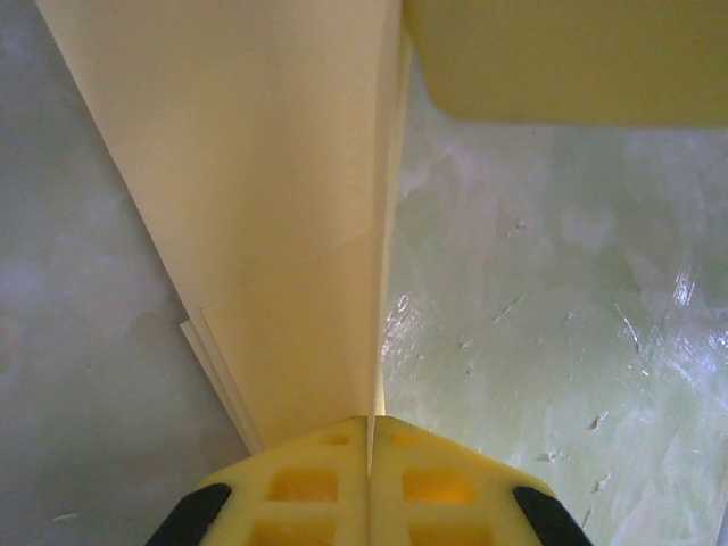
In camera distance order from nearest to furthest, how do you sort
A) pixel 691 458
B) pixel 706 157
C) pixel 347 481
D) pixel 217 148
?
1. pixel 347 481
2. pixel 217 148
3. pixel 691 458
4. pixel 706 157

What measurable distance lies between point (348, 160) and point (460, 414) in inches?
2.61

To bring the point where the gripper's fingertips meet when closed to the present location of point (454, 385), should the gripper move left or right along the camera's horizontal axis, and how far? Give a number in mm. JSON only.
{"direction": "right", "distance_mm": 21}

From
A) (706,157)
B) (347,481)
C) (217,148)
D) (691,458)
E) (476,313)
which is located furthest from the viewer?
(706,157)

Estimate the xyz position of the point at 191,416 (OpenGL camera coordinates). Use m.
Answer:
(-0.032, -0.026, -0.082)

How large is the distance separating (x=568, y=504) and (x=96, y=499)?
116mm

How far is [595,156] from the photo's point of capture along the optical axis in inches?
5.59

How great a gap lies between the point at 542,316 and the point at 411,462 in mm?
71

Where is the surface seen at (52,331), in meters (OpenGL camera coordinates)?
(-0.051, -0.010, -0.073)

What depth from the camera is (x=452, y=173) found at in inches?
4.51

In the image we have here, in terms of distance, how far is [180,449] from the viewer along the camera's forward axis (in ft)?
0.263

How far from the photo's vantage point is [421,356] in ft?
0.346

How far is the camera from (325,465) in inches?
2.80

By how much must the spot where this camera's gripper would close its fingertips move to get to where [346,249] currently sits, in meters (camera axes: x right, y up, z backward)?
(-0.005, 0.035, -0.003)

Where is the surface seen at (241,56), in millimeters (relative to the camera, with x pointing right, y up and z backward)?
(-25, 44, -90)

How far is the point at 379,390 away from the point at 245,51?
77 mm

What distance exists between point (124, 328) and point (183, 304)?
1.1 cm

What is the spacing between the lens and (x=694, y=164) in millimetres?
169

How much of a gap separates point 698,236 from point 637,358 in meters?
0.061

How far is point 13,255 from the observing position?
7.2 cm

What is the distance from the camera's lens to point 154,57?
3.22 inches

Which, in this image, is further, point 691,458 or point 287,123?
point 691,458

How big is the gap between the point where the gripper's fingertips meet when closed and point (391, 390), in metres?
0.008

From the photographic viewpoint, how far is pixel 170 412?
0.262 feet

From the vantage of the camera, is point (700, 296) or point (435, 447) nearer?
point (435, 447)

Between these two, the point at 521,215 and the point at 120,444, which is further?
the point at 521,215

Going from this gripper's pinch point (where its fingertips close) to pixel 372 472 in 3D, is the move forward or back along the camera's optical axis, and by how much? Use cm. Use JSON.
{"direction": "back", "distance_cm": 2.7}
